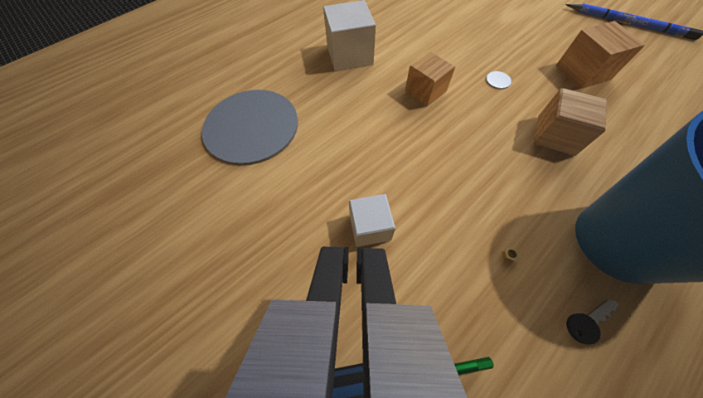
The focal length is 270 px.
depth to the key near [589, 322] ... 18.4 cm
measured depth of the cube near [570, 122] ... 22.2 cm
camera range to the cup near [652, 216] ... 15.1 cm
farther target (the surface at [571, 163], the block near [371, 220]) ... the surface at [571, 163]
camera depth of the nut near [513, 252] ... 20.7 cm
